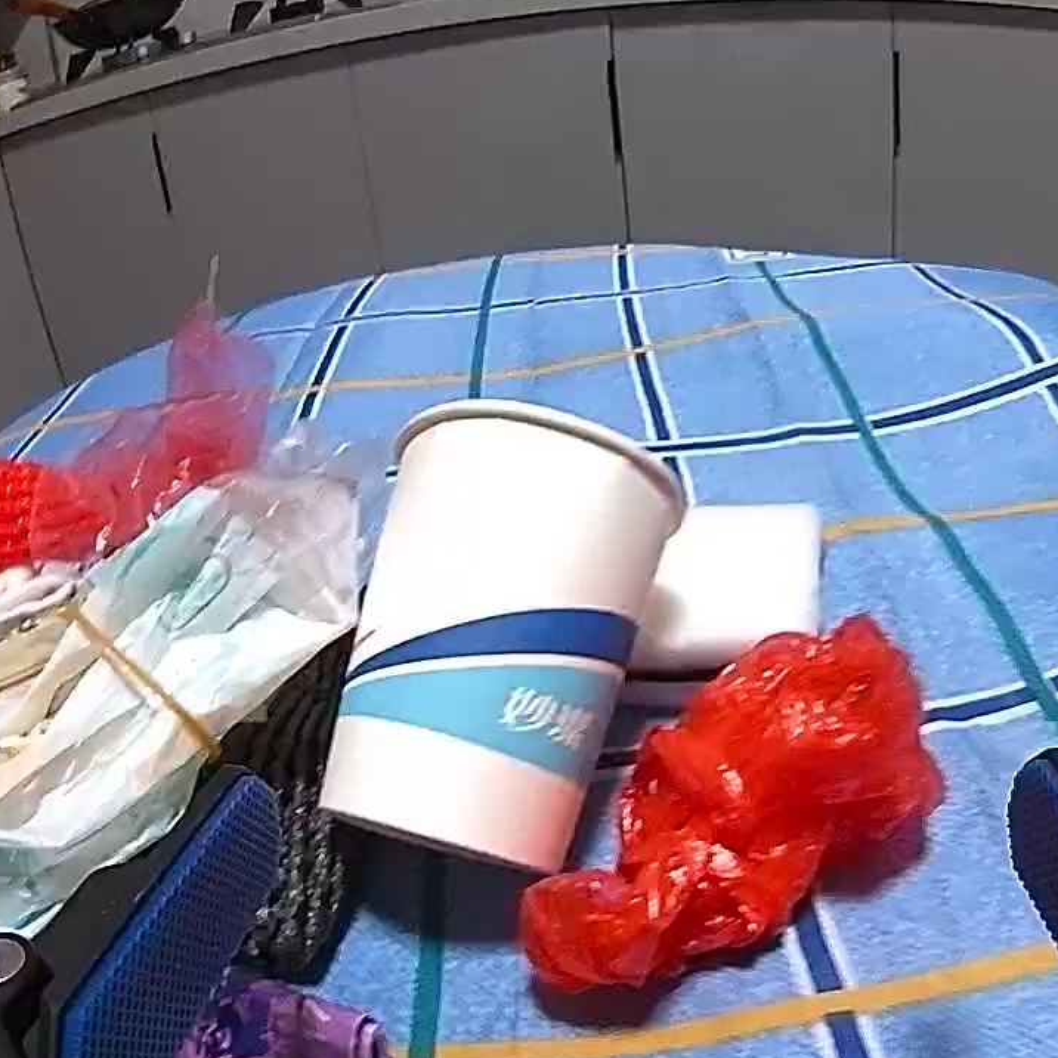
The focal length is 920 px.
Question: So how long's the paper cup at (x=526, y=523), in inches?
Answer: 3.5 in

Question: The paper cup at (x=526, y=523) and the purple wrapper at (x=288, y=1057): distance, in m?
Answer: 0.110 m

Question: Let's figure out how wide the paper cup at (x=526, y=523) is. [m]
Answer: 0.055 m

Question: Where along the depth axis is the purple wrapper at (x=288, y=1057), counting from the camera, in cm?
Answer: 11.8 cm

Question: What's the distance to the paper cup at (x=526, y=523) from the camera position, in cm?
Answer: 18.0 cm

